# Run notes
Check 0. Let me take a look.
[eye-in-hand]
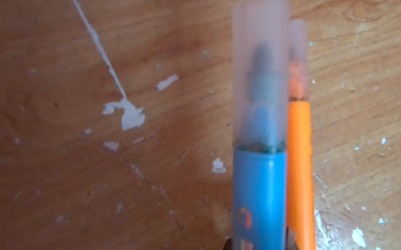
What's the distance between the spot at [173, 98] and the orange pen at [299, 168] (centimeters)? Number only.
6.4
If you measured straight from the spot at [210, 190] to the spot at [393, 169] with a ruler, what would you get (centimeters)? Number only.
9.8
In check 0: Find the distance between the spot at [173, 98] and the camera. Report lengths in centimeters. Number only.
11.3
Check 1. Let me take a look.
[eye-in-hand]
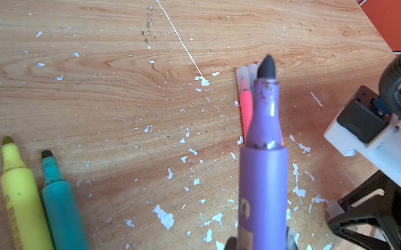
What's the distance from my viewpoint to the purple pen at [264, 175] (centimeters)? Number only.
6.4
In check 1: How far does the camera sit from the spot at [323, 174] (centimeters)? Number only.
26.3
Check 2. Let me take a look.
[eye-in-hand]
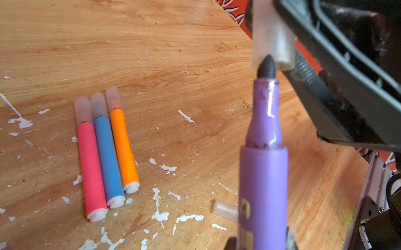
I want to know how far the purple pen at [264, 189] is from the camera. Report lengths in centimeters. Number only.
6.4
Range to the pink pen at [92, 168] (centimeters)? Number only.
25.9
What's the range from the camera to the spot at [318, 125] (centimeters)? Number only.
11.6
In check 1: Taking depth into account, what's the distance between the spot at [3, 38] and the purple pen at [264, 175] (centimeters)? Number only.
25.8
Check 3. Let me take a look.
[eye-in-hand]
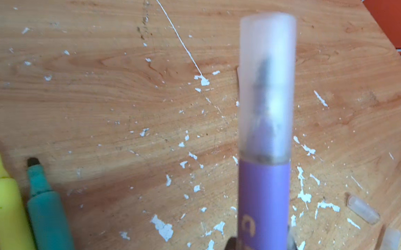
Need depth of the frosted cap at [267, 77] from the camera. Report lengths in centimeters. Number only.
5.8
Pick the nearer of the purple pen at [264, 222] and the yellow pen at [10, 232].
purple pen
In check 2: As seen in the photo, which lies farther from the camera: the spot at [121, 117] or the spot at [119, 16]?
spot at [119, 16]
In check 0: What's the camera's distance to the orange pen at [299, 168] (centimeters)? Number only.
9.6
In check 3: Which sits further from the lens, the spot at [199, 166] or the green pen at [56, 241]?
spot at [199, 166]
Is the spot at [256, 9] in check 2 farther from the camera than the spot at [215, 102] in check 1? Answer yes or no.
No
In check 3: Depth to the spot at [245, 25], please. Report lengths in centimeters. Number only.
6.2
